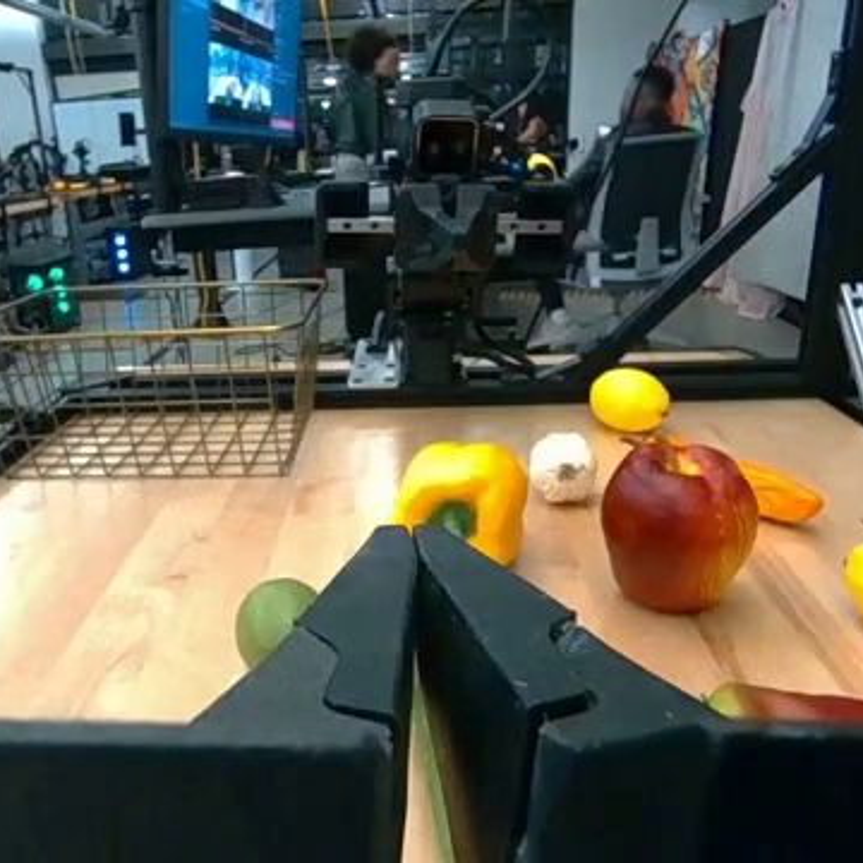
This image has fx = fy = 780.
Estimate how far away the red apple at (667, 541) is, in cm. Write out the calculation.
Physical span ≈ 8.6 cm
Edges: (638, 600), (713, 449)
Apparent span = √((713 - 638)² + (600 - 449)²) = 169 px
Depth = focal length · physical span / apparent span = 780 · 8.6 / 169 = 39.7 cm
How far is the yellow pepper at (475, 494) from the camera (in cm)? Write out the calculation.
Physical span ≈ 6.7 cm
Edges: (408, 469), (520, 512)
Apparent span = √((520 - 408)² + (512 - 469)²) = 120 px
Depth = focal length · physical span / apparent span = 780 · 6.7 / 120 = 43.5 cm
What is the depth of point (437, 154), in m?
0.570
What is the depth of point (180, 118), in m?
1.266
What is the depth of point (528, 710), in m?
0.061
